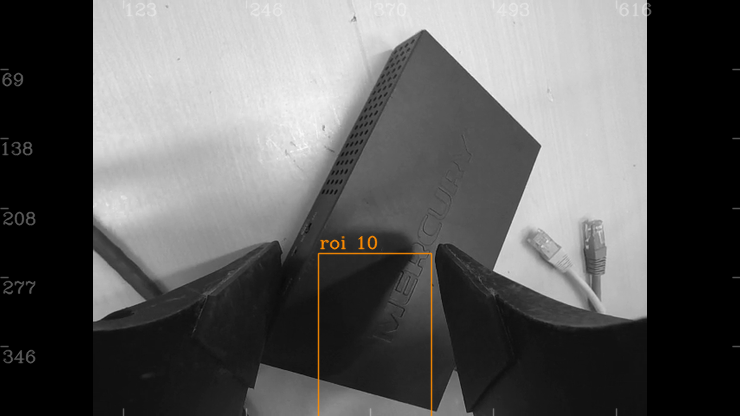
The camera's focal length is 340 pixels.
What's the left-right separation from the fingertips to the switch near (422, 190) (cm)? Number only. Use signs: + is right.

2.9

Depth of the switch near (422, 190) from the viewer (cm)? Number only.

15.5

